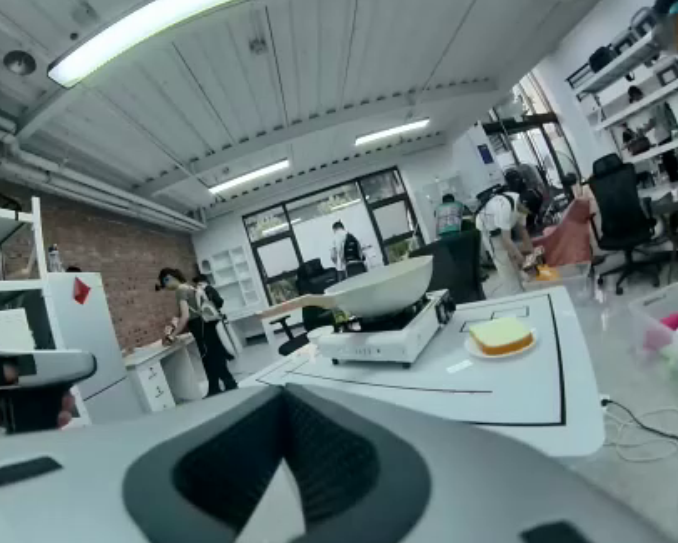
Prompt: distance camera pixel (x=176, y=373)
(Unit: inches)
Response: About 91 inches.

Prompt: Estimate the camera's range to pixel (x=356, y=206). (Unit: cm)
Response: About 466 centimetres.

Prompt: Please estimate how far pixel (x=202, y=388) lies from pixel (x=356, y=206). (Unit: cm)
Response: About 386 centimetres.

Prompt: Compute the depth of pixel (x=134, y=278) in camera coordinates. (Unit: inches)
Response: About 99 inches.

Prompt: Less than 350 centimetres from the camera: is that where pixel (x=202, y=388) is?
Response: Yes.

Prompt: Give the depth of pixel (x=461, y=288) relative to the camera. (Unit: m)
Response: About 1.60 metres.

